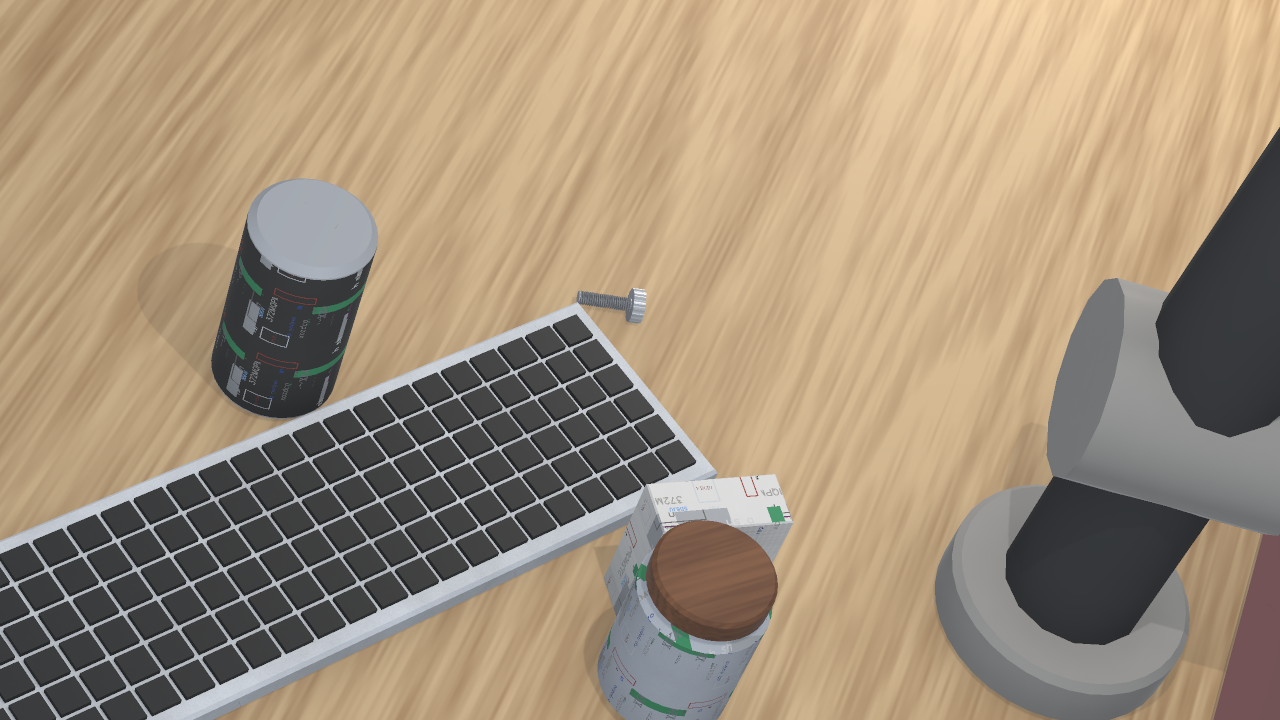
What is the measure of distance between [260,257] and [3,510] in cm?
17.9

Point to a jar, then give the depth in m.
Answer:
(688,624), 1.424 m

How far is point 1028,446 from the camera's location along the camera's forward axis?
1687 millimetres

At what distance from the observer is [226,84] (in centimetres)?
169.7

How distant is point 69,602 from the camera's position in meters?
1.435

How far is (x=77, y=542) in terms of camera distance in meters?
1.456

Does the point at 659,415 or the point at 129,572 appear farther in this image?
the point at 659,415

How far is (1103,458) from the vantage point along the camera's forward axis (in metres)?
1.431

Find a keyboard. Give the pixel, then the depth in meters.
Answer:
(332, 529), 1.500 meters

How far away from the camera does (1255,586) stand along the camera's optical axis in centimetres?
288.9

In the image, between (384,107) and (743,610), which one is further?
(384,107)

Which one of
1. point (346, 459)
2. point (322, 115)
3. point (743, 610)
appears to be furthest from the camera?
point (322, 115)

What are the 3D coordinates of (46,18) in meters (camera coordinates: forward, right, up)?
(1.691, -0.336, 0.194)

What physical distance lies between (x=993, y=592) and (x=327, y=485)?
35.3 centimetres

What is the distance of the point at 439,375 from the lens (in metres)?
1.582

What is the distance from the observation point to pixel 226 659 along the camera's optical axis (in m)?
1.435

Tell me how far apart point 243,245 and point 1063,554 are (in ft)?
1.456

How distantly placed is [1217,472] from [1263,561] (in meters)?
1.525

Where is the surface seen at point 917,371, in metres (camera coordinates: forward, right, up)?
(1.701, 0.158, -0.007)
